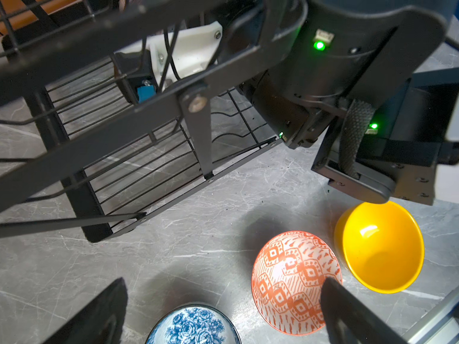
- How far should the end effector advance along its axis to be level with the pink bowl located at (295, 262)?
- About 148 mm
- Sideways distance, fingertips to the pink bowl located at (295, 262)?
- Right 105 mm
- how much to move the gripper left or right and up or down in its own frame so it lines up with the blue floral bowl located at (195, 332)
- Left 40 mm, then down 220 mm
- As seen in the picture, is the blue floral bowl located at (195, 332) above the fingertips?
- No
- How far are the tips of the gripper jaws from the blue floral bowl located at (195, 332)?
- About 243 mm
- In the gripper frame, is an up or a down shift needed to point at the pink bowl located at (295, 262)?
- Down
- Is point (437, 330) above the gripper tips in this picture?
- No
